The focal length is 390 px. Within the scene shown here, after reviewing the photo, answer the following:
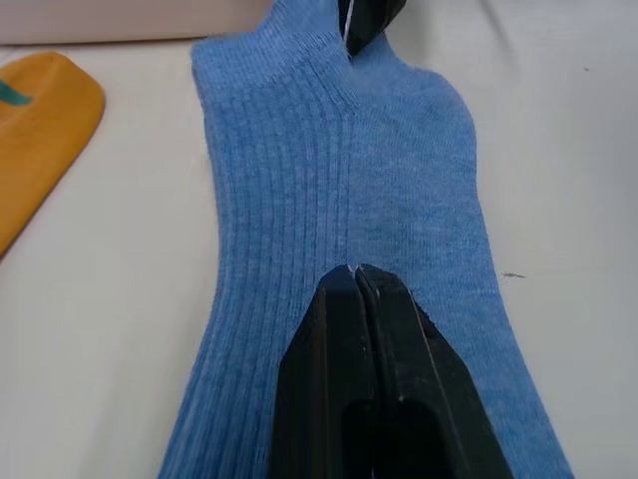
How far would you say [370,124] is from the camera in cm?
12.3

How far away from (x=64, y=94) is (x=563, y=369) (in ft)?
0.779

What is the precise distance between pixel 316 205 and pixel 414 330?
0.183ft

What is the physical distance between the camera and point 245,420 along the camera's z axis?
81mm

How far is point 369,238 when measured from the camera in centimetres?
10.9

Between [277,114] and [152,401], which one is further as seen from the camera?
[277,114]

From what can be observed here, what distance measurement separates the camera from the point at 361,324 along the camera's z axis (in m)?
0.067

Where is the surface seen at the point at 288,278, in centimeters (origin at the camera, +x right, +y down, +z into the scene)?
(-0.8, 1.1, 10.2)

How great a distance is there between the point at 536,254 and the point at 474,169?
3.4cm

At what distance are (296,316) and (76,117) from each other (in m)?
0.165

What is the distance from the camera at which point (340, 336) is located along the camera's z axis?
0.064 meters

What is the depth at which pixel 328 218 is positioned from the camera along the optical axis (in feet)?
0.365

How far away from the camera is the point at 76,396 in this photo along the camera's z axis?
0.104m

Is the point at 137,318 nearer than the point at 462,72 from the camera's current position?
Yes

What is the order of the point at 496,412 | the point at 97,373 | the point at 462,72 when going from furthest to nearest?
1. the point at 462,72
2. the point at 97,373
3. the point at 496,412

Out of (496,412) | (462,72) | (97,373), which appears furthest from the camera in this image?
(462,72)

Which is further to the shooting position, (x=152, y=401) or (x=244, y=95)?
(x=244, y=95)

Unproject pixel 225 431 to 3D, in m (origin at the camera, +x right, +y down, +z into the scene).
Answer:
(-0.019, 0.040, 0.080)

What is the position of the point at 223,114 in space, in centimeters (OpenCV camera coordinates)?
(-2.9, -3.7, 12.1)

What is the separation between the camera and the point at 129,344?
0.110 metres

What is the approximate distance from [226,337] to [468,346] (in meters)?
0.057

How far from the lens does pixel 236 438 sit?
79 millimetres

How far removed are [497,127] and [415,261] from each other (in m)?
0.082
